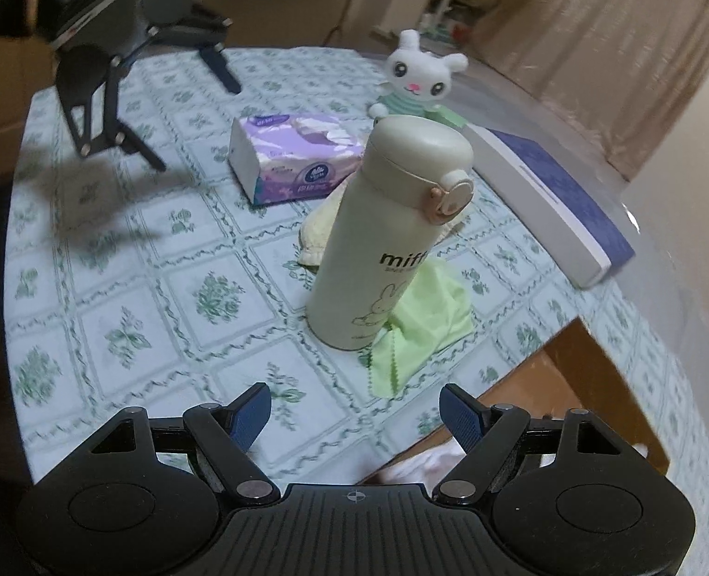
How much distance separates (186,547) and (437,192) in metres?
0.170

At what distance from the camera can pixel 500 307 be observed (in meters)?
0.369

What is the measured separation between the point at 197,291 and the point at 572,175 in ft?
3.301

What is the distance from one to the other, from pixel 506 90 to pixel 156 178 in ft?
5.414

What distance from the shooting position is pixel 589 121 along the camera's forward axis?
4.845ft

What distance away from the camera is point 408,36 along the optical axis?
1.557 ft

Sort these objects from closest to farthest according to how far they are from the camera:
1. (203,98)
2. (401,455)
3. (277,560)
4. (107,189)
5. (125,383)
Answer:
(277,560) → (125,383) → (401,455) → (107,189) → (203,98)

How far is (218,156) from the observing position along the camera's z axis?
38.5cm

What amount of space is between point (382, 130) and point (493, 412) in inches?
5.93

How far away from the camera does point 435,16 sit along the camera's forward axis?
1.359 m

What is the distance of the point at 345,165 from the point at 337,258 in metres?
0.177

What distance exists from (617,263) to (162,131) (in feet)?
2.424

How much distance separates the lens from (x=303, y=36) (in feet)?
4.573

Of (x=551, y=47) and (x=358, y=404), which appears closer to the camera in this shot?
(x=358, y=404)

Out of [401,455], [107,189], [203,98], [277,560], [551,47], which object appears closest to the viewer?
[277,560]

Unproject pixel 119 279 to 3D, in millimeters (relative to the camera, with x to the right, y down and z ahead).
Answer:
(-202, -10, 250)

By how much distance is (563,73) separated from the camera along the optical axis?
1450 mm

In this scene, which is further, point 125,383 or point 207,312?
point 207,312

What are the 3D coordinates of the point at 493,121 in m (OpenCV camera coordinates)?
(0.390, -0.474, 0.844)

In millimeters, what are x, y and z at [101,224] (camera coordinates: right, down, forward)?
(-253, -68, 276)

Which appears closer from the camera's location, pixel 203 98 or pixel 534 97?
pixel 203 98

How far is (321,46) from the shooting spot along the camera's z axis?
1.500m

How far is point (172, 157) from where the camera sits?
1.184 ft
